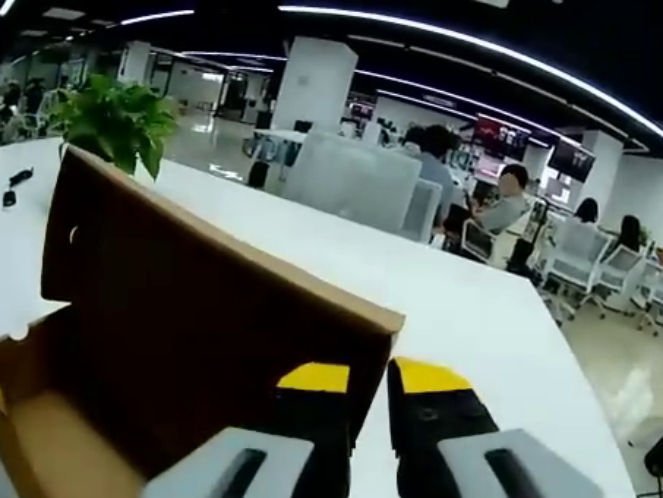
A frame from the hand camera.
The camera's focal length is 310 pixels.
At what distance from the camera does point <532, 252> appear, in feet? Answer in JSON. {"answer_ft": 9.9}
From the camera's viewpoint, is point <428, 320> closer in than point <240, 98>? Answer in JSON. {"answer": true}
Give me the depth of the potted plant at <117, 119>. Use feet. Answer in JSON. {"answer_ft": 1.7}
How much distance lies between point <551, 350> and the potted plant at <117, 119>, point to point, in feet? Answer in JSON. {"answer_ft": 3.5}
